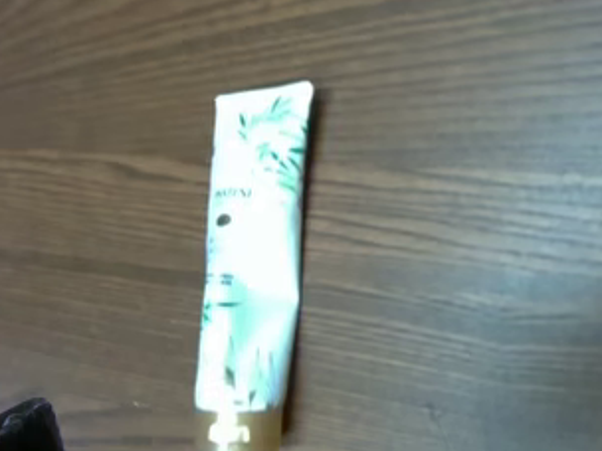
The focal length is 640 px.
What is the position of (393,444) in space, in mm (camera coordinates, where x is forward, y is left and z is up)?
(358, -52, -121)

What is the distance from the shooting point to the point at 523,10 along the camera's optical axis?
0.341 metres

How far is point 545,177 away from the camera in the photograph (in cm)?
33.1

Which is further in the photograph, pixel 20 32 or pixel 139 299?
pixel 20 32

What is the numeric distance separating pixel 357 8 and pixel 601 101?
154 mm

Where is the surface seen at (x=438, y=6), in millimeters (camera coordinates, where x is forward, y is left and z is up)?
(362, -80, 127)

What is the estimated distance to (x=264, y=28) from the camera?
0.411 metres

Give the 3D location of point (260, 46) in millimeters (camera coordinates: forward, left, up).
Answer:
(411, 25, 115)

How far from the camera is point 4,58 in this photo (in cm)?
50.6

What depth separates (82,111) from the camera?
18.48 inches

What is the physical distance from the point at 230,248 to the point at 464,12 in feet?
0.621

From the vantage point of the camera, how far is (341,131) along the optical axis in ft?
1.257

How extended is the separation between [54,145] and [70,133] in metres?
0.016

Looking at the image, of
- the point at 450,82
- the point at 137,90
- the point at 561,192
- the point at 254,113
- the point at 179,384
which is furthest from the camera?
the point at 137,90

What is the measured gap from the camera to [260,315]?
1.212 feet

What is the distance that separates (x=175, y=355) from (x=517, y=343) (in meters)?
0.215

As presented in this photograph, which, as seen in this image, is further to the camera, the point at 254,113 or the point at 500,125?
the point at 254,113

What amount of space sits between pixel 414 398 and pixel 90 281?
0.776ft

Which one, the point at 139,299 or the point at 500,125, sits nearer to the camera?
the point at 500,125

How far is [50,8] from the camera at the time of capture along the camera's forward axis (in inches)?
19.30

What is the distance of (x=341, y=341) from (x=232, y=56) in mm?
194

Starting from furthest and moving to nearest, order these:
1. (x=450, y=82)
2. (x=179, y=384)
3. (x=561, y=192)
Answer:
(x=179, y=384), (x=450, y=82), (x=561, y=192)

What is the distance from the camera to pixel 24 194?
0.487 metres
